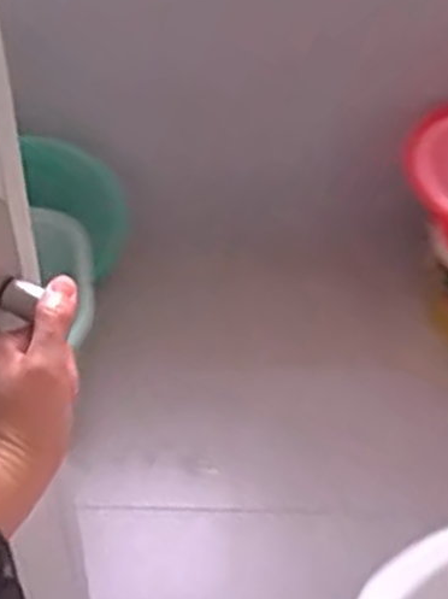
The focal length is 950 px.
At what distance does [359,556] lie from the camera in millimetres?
1501

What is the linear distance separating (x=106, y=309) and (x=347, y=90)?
0.724 m

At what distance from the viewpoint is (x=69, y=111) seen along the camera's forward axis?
6.199 feet

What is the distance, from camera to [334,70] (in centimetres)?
201.0

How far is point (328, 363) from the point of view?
222.0cm

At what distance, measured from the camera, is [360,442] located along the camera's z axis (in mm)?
2213

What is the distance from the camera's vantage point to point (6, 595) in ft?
1.685

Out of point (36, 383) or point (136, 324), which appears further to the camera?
point (136, 324)

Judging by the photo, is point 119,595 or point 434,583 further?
point 119,595

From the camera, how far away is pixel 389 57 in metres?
1.984

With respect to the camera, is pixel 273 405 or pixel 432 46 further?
pixel 273 405

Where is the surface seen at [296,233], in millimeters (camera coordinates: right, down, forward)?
(166, -152, 2171)

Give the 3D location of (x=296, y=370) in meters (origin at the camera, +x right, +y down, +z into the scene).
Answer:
(0.166, 0.160, 2.228)

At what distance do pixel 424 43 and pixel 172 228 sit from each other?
2.211 ft

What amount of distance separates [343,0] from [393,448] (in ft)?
3.244

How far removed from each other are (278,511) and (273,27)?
3.199ft

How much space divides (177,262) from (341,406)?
19.56 inches

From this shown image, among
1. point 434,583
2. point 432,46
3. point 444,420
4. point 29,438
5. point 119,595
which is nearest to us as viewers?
point 29,438

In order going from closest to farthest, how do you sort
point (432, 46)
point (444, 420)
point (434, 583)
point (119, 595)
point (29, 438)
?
point (29, 438) < point (434, 583) < point (119, 595) < point (432, 46) < point (444, 420)

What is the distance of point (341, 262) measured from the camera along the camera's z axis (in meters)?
2.183

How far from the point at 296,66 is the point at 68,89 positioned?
0.499 m

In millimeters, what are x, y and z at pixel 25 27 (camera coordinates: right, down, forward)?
(-369, -505, 1706)

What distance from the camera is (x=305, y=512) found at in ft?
5.156
